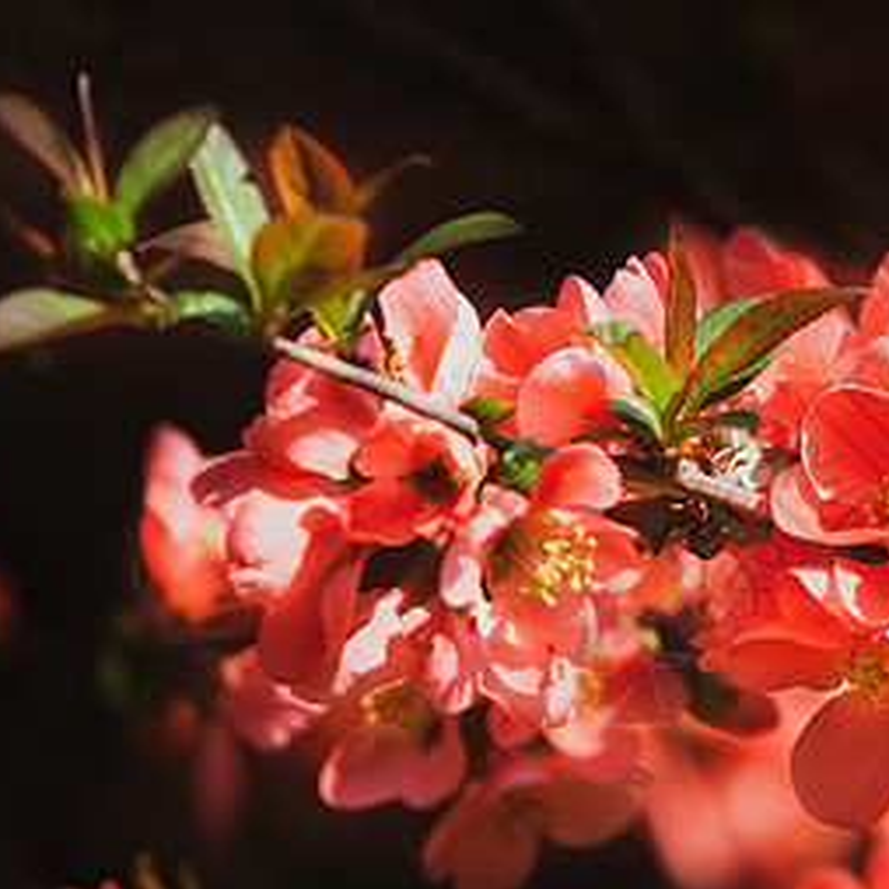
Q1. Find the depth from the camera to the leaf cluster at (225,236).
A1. Somewhere near 31.3 centimeters.

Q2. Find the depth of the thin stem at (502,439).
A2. Somewhere near 32.1 centimeters.

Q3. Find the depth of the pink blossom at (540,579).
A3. Somewhere near 32.3 centimeters.

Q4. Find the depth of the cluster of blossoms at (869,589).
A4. Somewhere near 31.3 centimeters.

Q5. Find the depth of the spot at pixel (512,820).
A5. Somewhere near 39.5 centimeters.

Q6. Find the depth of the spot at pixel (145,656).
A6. Somewhere near 47.2 centimeters.

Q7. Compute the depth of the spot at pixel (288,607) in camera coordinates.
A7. The camera is 32.3 centimeters from the spot at pixel (288,607).

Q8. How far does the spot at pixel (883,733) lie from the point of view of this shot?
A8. 33.1 centimeters or so.

